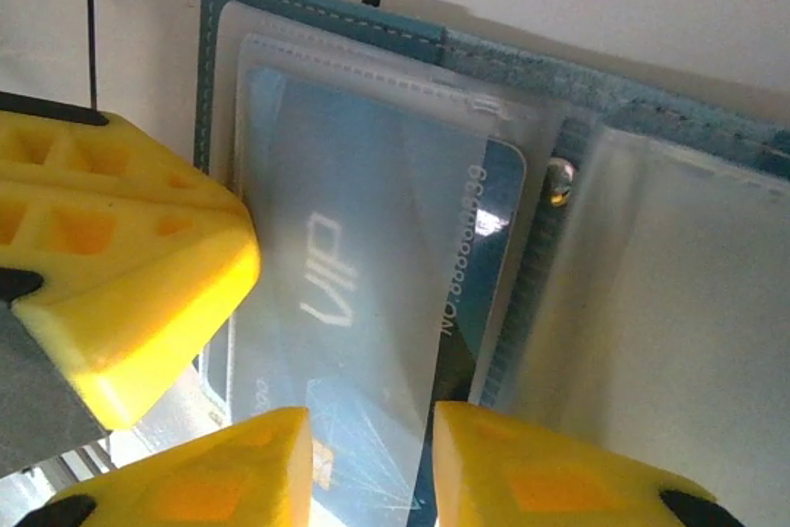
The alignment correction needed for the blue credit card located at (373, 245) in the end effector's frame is 0 mm right and 28 mm up.
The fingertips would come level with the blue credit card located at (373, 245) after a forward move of 13 mm.
